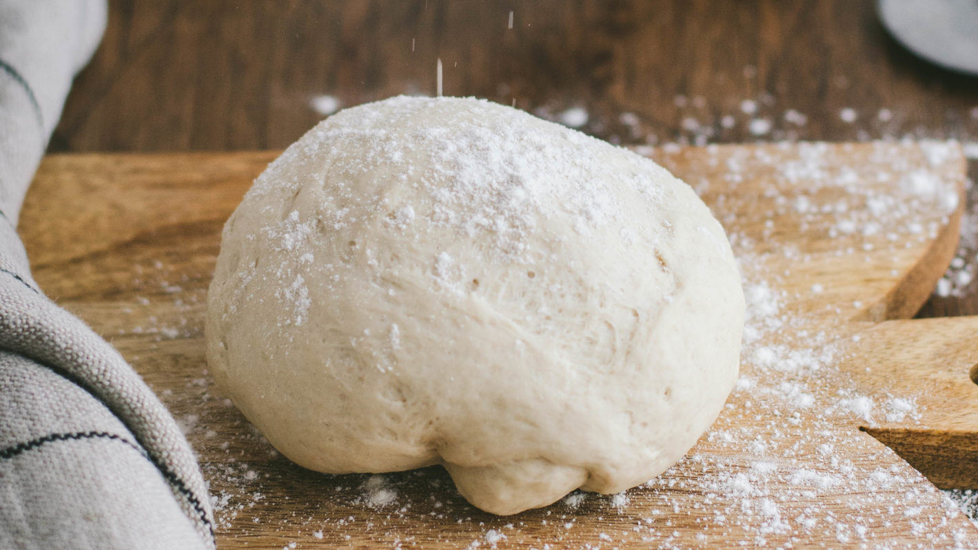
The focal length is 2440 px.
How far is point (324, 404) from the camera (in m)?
0.594
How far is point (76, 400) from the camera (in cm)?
58.8
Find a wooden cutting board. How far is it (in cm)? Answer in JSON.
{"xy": [693, 540], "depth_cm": 60.4}
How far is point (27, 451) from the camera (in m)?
0.577
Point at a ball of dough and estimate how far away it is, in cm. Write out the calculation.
Location: (472, 302)
Edge pixels: (218, 270), (737, 334)
Apparent size = sqrt((737 - 218)^2 + (334 - 270)^2) = 523 px
Real size: about 12.8 cm
Depth = focal length * real size / apparent size = 2440 * 12.8 / 523 = 59.7 cm
